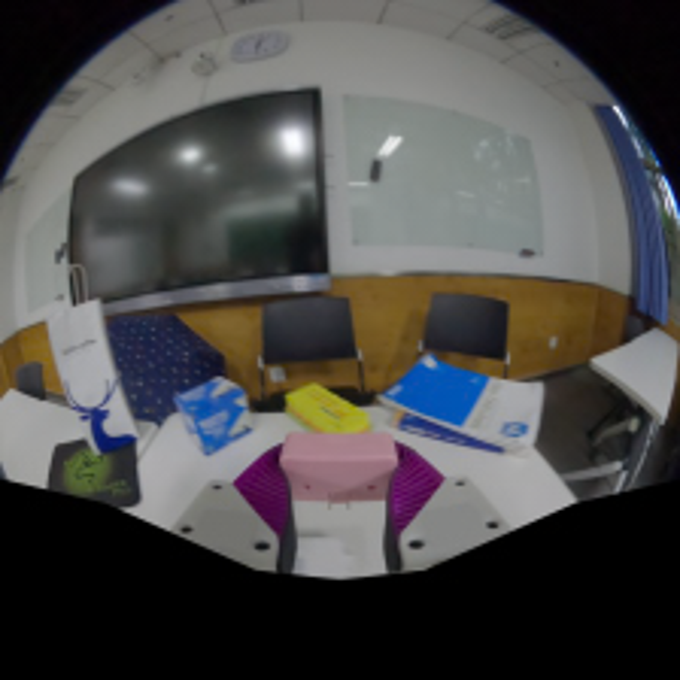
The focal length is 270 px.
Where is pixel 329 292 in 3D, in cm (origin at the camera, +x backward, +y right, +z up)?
(-142.5, -6.0, 24.9)

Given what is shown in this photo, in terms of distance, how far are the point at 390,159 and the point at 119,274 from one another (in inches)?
66.96

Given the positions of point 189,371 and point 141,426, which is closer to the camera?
point 141,426

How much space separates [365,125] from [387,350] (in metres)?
1.344

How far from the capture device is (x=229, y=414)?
40.9 cm

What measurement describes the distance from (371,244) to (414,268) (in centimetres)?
28.5

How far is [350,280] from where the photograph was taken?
1.418 metres

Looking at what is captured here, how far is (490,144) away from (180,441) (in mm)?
2116

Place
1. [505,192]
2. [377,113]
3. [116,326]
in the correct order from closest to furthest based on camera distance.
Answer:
1. [116,326]
2. [377,113]
3. [505,192]

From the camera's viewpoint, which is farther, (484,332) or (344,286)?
(344,286)

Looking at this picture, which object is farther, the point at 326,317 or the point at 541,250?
the point at 541,250

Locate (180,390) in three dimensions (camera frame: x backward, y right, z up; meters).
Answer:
(-0.944, -0.663, -0.212)

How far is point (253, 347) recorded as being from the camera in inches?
58.50

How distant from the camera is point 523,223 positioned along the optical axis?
4.533ft

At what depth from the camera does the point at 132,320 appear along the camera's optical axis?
0.991 meters

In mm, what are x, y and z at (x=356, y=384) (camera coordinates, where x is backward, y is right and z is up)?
(-1631, 101, -279)

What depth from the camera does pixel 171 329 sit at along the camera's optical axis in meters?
1.106

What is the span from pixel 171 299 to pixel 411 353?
145.4 cm

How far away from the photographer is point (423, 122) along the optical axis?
3.634ft

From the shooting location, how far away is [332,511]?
0.293m

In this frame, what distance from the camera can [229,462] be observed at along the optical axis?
375mm

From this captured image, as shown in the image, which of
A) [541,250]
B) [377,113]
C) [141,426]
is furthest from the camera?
[541,250]

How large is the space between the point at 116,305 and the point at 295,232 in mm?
1212
